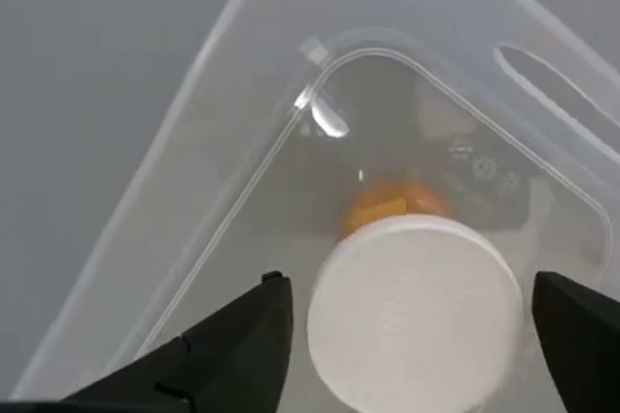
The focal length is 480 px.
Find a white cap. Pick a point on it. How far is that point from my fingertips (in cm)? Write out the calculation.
Where the fingertips would meet: pixel (425, 298), depth ≈ 10.9 cm
White cap: pixel (415, 312), depth ≈ 9.6 cm
Forward = object depth - fingertip depth = 9.6 - 10.9 = -1.3 cm
Right of the fingertips ≈ -0.3 cm
Down from the fingertips ≈ 0.1 cm
Distance = sqrt(forward^2 + right^2 + down^2) = sqrt((-1.3)^2 + (-0.3)^2 + 0.1^2) = 1.3 cm
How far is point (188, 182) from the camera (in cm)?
16.1
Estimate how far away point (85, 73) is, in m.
0.152
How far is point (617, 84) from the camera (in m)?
0.150
